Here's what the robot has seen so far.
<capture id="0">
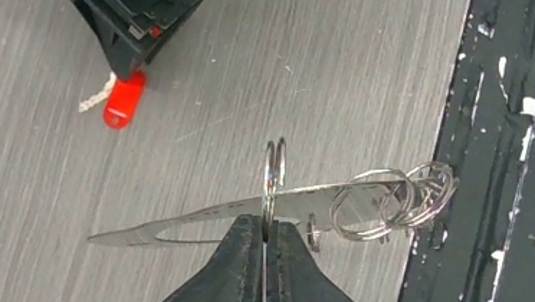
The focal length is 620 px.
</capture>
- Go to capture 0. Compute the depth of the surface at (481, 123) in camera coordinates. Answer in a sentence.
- The surface at (481, 123) lies at roughly 0.435 meters from the camera.
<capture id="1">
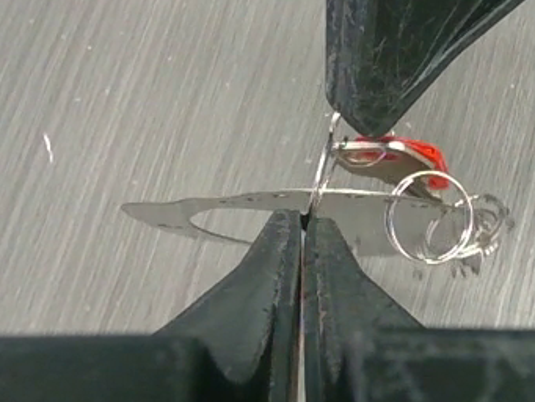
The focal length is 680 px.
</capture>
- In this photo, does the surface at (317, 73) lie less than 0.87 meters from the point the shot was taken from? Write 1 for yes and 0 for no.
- 1
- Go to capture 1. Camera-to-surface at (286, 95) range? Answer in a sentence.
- The image puts the surface at (286, 95) at a depth of 0.475 meters.
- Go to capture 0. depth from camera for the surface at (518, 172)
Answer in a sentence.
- The distance between the lens and the surface at (518, 172) is 0.425 meters.
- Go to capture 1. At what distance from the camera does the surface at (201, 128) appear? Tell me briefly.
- The depth at the surface at (201, 128) is 0.489 meters.
